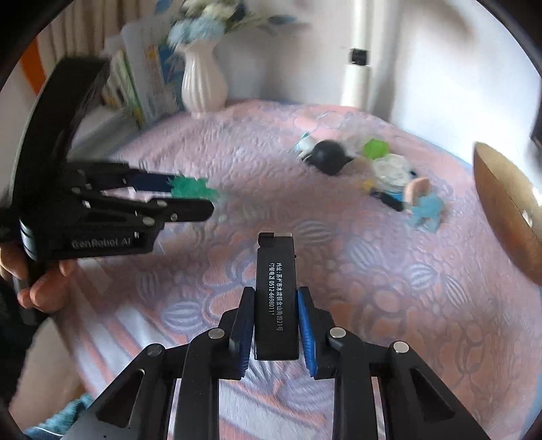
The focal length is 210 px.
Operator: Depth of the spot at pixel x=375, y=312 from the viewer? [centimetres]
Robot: 12.5
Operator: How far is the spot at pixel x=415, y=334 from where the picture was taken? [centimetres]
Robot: 11.1
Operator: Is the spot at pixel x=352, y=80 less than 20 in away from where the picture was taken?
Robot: yep
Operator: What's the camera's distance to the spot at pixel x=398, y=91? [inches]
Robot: 10.9
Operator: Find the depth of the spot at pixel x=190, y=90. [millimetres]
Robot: 299
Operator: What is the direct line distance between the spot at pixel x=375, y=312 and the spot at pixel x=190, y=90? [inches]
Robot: 17.2
